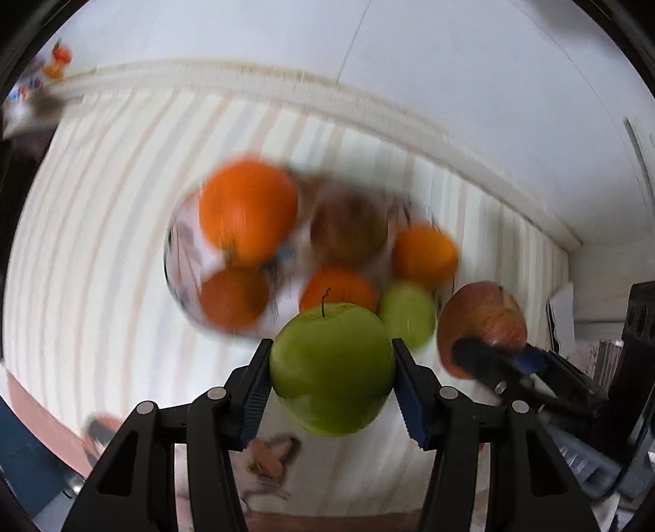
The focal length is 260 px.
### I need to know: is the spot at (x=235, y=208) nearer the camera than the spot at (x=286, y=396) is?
No

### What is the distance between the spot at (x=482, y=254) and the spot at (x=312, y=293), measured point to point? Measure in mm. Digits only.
252

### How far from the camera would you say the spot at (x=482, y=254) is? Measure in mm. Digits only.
303

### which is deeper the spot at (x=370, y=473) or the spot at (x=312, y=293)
spot at (x=370, y=473)

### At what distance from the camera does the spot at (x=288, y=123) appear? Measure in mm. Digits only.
265

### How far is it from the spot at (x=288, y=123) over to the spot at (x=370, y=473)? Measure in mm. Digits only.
430

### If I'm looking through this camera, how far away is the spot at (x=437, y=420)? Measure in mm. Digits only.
65

